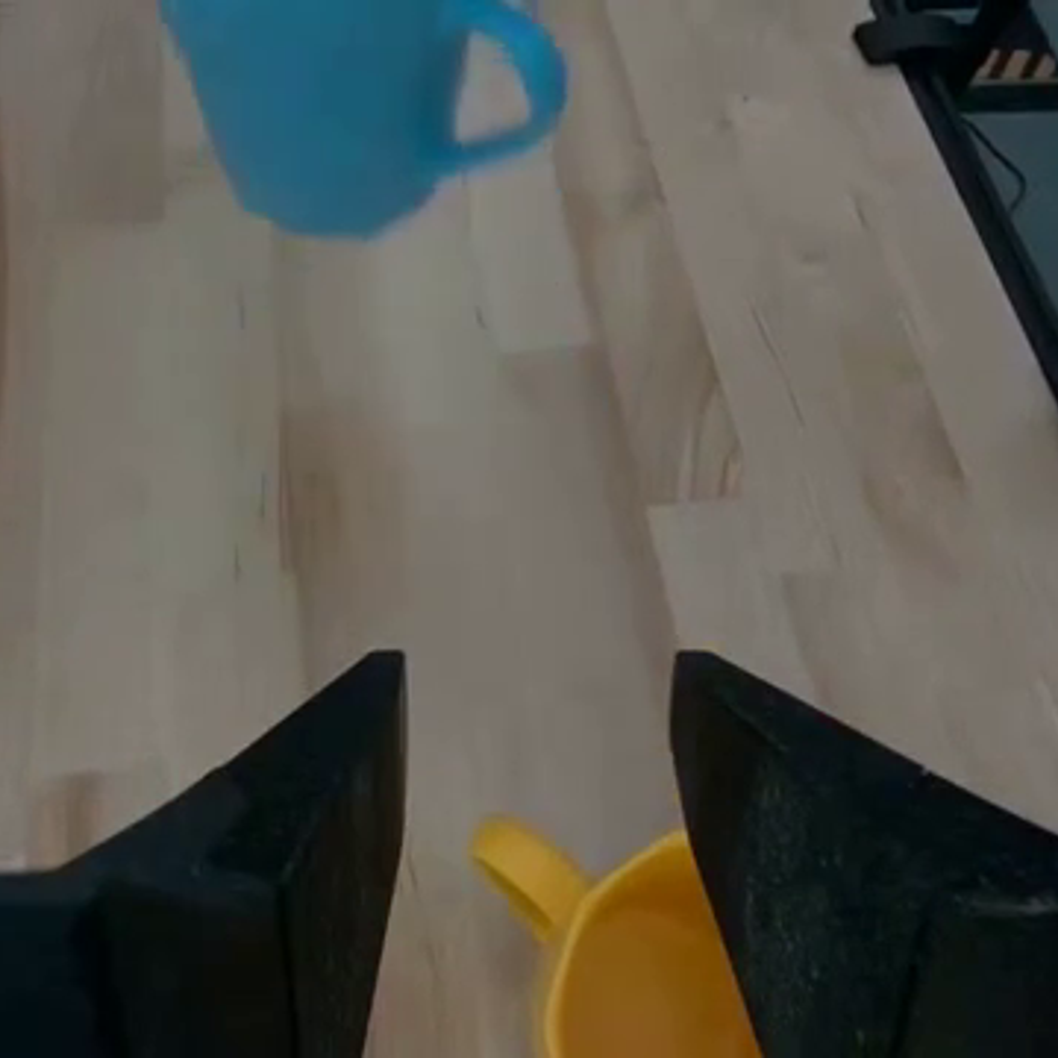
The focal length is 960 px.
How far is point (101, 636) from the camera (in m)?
0.342
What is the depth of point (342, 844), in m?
0.073
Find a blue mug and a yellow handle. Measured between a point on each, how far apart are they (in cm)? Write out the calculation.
Blue mug: at (327, 74), depth ≈ 22.0 cm
Yellow handle: at (536, 877), depth ≈ 24.0 cm
Offset across the image ≈ 20.0 cm
Depth offset = 24.0 - 22.0 = 2.0 cm
Distance = sqrt(offset across the image^2 + depth offset^2) = sqrt(20.0^2 + 2.0^2) = 20.1 cm
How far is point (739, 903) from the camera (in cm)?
8.7
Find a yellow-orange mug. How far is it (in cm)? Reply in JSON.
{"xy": [642, 1000], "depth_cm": 29.7}
